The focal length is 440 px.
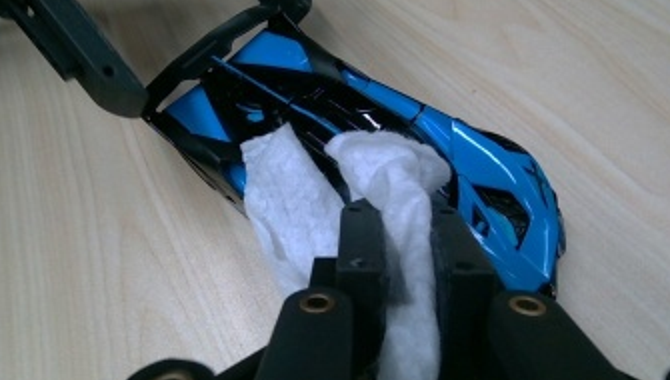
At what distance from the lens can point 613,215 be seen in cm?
13.3

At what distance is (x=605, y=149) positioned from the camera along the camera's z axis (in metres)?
0.146

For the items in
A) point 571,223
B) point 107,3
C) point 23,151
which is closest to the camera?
point 571,223

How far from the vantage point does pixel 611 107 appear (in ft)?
0.507

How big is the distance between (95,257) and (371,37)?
0.149 metres

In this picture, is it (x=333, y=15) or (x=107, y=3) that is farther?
(x=107, y=3)

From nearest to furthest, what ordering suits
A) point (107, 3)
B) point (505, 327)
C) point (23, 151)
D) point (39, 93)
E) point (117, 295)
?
point (505, 327)
point (117, 295)
point (23, 151)
point (39, 93)
point (107, 3)

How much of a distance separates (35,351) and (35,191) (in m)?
0.075

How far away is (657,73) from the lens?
0.158m

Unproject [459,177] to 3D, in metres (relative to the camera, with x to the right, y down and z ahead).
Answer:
(0.037, -0.004, 0.127)

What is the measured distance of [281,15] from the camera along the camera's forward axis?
17.2 cm

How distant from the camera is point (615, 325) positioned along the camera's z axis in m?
0.116

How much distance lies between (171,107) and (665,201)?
0.169 m

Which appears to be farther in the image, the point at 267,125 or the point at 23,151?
the point at 23,151

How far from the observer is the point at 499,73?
0.175 m

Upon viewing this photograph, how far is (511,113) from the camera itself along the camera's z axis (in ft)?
0.534

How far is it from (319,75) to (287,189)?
0.065 metres

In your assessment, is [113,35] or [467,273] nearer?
[467,273]

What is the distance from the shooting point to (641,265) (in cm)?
12.3

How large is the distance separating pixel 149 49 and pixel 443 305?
0.220 meters

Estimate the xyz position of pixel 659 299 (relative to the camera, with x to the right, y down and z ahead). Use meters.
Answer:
(0.091, 0.031, 0.117)

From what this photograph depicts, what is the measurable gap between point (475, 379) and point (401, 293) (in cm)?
1.9

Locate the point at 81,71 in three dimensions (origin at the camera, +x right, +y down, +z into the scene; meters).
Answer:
(-0.079, -0.037, 0.140)
